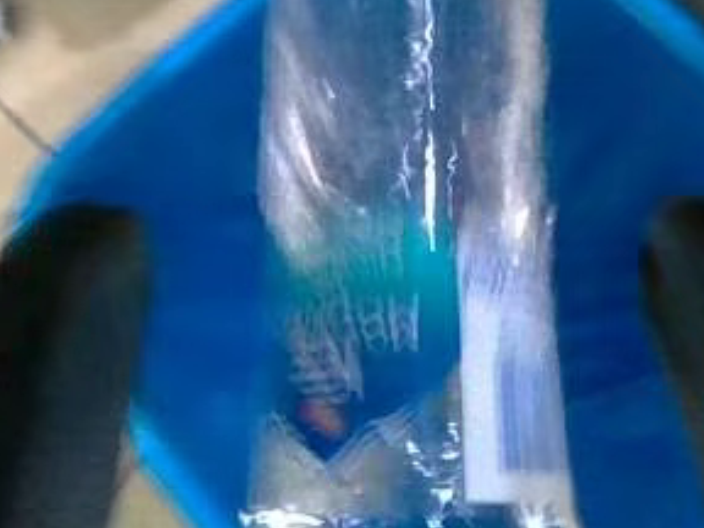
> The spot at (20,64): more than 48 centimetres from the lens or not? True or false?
true
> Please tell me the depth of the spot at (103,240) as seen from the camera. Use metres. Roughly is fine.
around 0.09 metres
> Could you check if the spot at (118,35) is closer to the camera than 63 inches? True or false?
true
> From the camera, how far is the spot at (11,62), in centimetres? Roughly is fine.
around 79 centimetres
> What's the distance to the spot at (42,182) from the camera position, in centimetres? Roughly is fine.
around 42 centimetres
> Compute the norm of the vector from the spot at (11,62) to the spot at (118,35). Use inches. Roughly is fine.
around 4 inches
